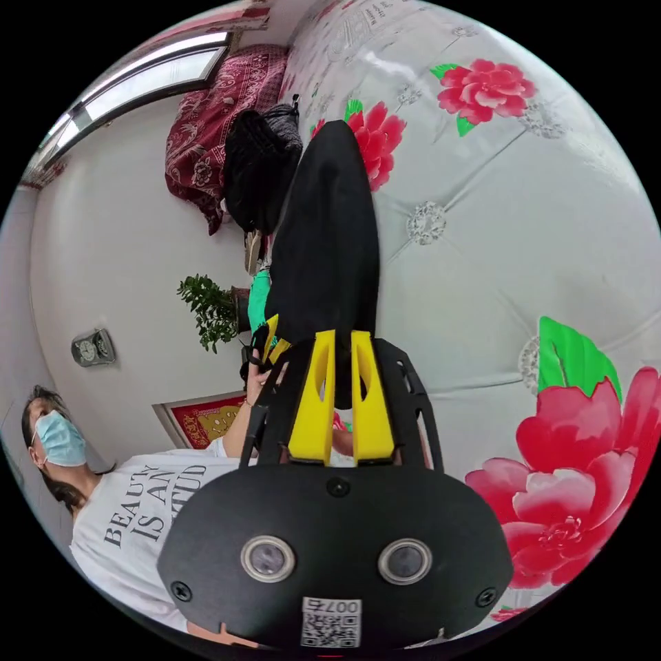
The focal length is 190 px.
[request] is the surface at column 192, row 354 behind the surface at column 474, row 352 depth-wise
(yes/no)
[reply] Yes
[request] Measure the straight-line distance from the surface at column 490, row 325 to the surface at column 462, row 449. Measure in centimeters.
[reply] 10 cm
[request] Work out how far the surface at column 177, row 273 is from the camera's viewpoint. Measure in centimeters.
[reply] 133 cm
